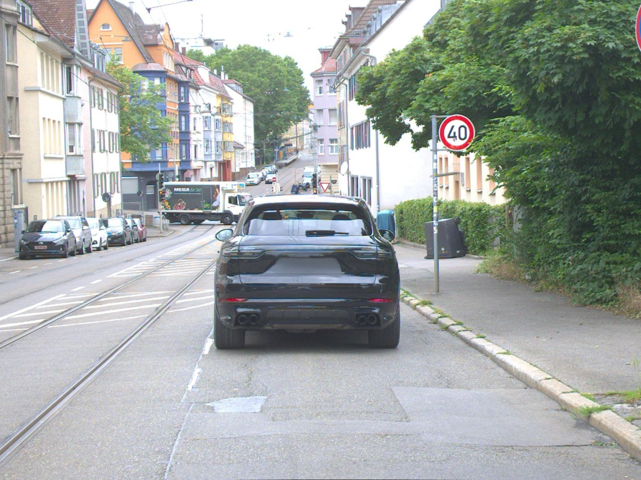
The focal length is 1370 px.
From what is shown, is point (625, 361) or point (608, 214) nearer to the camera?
point (625, 361)

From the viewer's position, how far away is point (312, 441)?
8.83m

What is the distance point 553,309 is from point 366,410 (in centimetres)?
869

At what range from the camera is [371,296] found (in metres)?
13.6

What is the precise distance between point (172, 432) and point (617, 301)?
10.3 m

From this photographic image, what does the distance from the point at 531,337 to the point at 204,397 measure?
552 centimetres

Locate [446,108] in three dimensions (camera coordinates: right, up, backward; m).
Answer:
(2.17, 2.24, -23.45)

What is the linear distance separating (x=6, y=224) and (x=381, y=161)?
63.2ft

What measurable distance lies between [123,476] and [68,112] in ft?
223

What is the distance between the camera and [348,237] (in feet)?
44.8

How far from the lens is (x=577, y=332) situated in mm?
15406

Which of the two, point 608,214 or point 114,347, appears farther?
point 608,214

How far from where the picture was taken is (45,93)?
68.6 metres

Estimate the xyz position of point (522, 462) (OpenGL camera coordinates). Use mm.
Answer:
(1230, -1346, -8351)

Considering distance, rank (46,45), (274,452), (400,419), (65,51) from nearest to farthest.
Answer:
(274,452), (400,419), (46,45), (65,51)

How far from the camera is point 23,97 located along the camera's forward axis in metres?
62.6

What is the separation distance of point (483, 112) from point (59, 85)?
4944 centimetres

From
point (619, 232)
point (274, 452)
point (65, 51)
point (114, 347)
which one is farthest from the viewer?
point (65, 51)

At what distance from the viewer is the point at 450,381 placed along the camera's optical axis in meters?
12.2

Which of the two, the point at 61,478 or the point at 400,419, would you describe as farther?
the point at 400,419

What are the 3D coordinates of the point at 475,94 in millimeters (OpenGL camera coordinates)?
(2572, 2407, -22789)

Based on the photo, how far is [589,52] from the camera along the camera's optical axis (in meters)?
14.7

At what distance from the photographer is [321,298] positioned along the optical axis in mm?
13480
